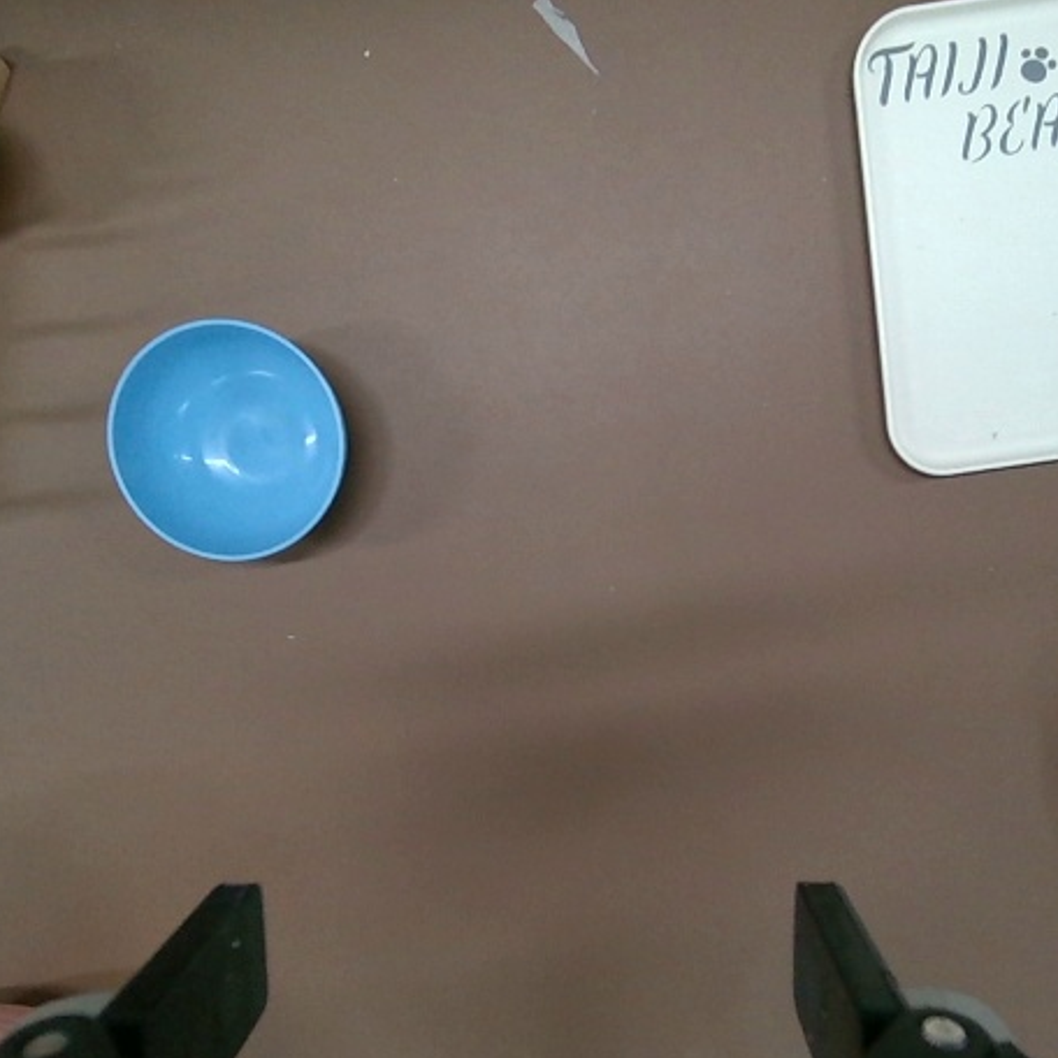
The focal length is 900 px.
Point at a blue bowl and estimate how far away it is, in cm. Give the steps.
Pixel: (223, 418)
Opposite edges: (138, 353), (312, 527)
Size in the image = sqrt((312 - 138)^2 + (527 - 353)^2) = 246 px
True size ≈ 13.9 cm
Depth = focal length * true size / size in the image = 900 * 13.9 / 246 = 50.9 cm
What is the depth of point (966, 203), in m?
0.522
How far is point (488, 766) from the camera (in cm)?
57.8
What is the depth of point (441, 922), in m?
0.595
